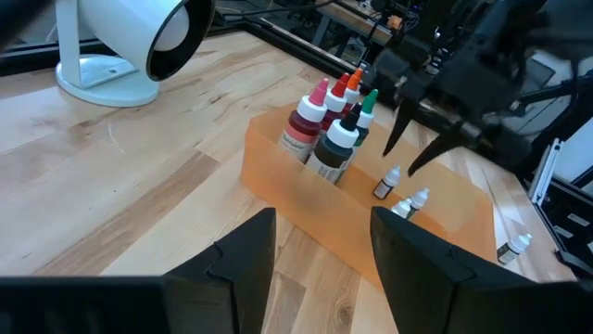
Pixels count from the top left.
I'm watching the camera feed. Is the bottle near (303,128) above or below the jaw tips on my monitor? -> above
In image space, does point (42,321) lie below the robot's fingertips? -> yes
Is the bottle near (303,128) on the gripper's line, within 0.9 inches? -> yes
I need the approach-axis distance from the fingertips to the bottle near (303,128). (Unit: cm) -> 21
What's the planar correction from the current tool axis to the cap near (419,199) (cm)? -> 13 to the right, 10 down
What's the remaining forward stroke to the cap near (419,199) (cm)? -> 23
